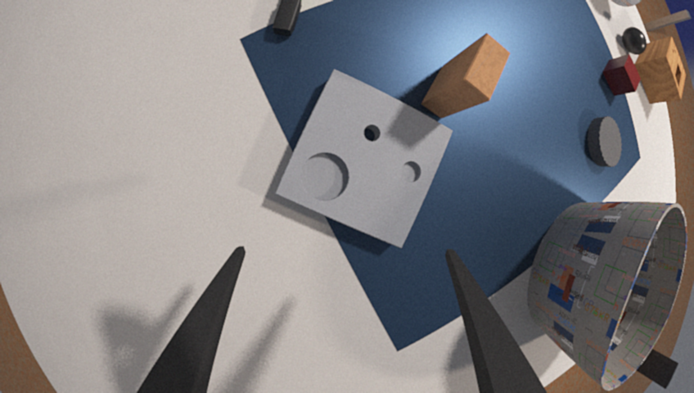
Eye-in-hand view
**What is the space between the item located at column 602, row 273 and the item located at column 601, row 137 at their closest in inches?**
1.6

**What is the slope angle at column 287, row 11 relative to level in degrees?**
0

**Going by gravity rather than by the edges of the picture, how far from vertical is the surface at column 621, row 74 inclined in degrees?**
0

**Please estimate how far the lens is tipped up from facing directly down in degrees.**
9

